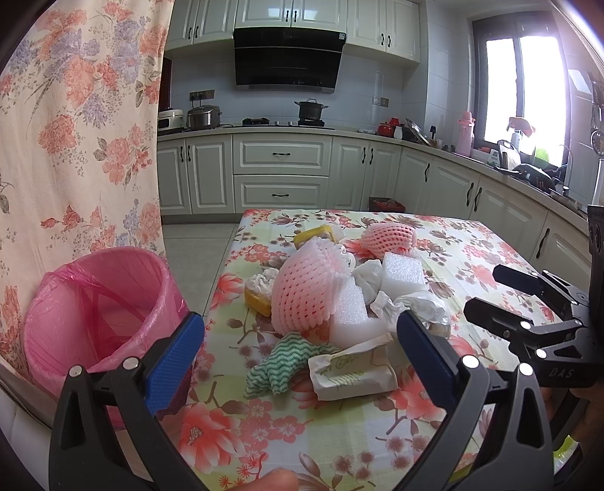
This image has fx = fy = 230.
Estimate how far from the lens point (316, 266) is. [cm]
20.6 cm.

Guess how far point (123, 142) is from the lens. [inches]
15.3 in.

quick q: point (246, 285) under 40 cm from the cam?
Yes.

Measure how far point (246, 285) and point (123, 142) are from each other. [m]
0.470 m.

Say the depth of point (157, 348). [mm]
76 mm.

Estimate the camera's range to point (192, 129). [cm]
155.3 cm.

